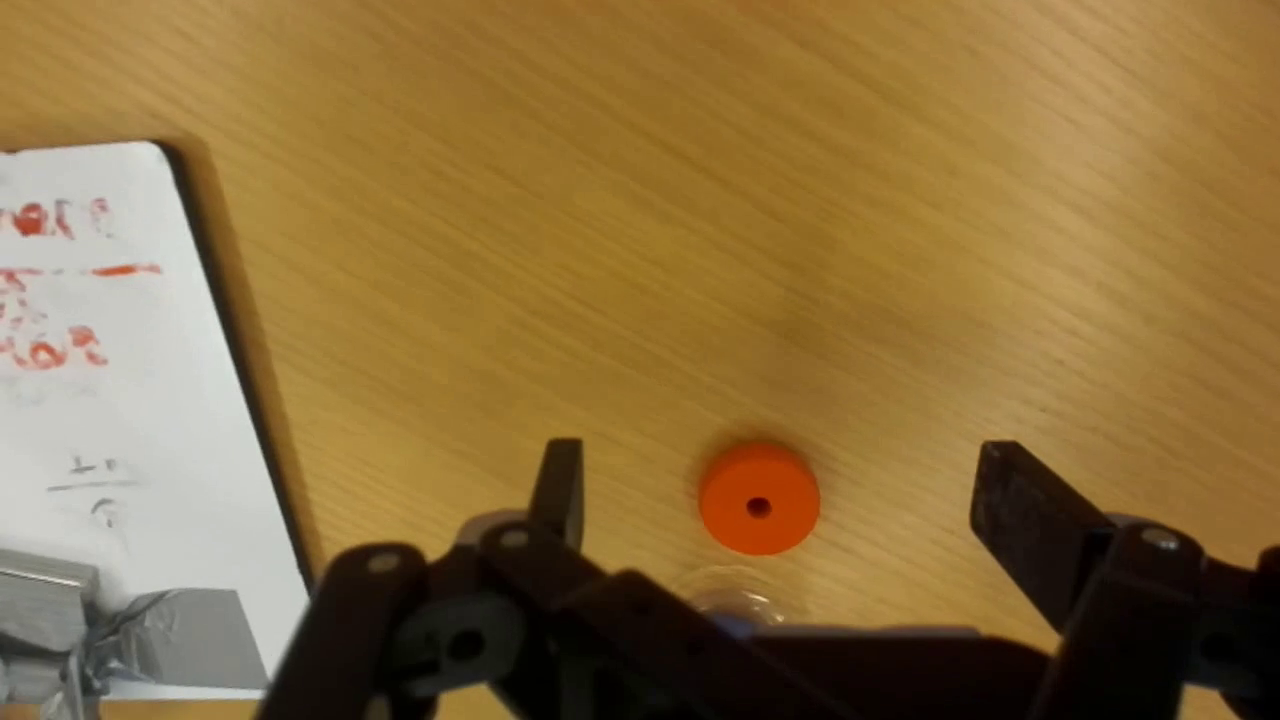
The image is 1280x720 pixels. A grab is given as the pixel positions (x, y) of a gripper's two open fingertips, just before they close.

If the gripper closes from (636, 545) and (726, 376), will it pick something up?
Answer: No

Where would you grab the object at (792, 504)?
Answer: [[666, 503], [853, 483]]

